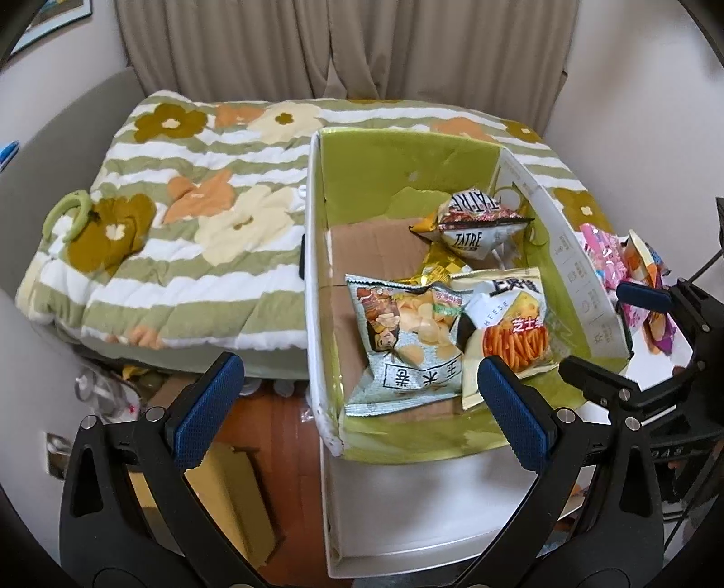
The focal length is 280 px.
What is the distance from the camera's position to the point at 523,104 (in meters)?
1.148

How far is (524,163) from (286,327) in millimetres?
1018

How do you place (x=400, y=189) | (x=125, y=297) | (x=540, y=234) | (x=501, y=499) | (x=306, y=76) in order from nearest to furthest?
(x=501, y=499), (x=540, y=234), (x=400, y=189), (x=125, y=297), (x=306, y=76)

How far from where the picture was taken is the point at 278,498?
714 mm

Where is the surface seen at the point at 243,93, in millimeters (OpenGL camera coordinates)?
(-610, 957, -1119)

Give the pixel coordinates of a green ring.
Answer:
(68, 213)

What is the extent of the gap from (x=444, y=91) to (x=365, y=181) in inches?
48.87

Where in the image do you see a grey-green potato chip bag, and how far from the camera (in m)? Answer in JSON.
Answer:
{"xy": [407, 344], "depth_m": 0.208}

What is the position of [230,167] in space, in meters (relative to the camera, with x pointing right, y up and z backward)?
(-0.408, 0.347, -0.754)

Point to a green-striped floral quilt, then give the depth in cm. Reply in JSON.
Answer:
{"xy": [181, 226], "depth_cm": 60.5}

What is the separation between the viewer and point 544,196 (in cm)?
26.0

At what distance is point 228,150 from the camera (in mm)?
804

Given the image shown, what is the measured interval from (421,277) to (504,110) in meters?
1.542

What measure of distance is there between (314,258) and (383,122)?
988 mm

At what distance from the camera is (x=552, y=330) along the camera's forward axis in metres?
0.253

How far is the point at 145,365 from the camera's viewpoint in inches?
25.73

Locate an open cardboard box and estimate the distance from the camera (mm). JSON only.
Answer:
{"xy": [312, 272], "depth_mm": 177}

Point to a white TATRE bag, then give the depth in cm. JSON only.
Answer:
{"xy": [475, 222], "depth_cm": 27.0}

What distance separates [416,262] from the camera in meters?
0.332

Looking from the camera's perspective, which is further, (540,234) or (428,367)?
(540,234)

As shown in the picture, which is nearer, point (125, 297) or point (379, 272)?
point (379, 272)

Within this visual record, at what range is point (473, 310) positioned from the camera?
9.32 inches
